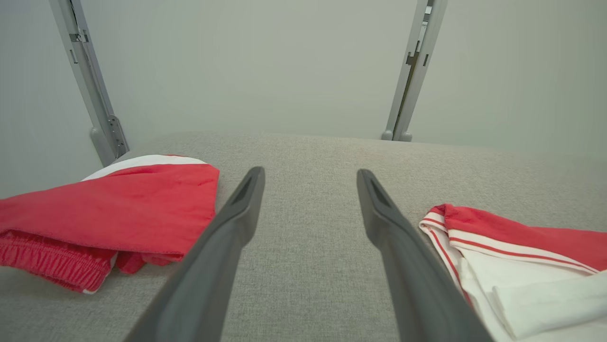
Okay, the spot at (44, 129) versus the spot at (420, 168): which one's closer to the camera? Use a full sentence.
In the depth comparison of the spot at (44, 129) and the spot at (420, 168), the closer one is the spot at (420, 168).
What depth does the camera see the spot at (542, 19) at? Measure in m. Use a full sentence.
The spot at (542, 19) lies at roughly 0.638 metres from the camera.
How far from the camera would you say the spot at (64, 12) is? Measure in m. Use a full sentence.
The spot at (64, 12) appears at a camera distance of 0.598 metres.
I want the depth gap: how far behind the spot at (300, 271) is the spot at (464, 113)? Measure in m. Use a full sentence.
From the viewpoint, the spot at (464, 113) is farther than the spot at (300, 271) by approximately 0.592 metres.
